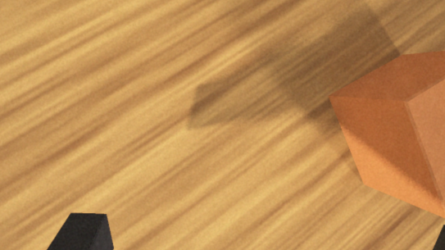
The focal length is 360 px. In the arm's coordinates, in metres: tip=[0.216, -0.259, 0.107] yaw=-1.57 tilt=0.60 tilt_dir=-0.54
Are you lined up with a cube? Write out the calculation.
Cube: pixel (428, 126)
Where the gripper would land if lowered vertically: (216, 180)
Gap right in the image: about 0.062 m
Gap up in the image: about 0.028 m
Image right, in the arm's axes = (cos(yaw), sin(yaw)) = (cos(-1.57), sin(-1.57)) = (0.001, -1.000)
Image up, in the arm's axes = (-sin(yaw), cos(yaw)) = (1.000, 0.001)
Move = gap right * image right + gap up * image up = 0.062 * (0.001, -1.000) + 0.028 * (1.000, 0.001) = (0.028, -0.062) m
Target = tip + move = (0.216, -0.259) + (0.028, -0.062) = (0.244, -0.321) m
Length of the move = sqrt(0.028^2 + (-0.062)^2) = 0.068 m
Lined up (within 0.02 m)? 0.068 >= 0.02, so no
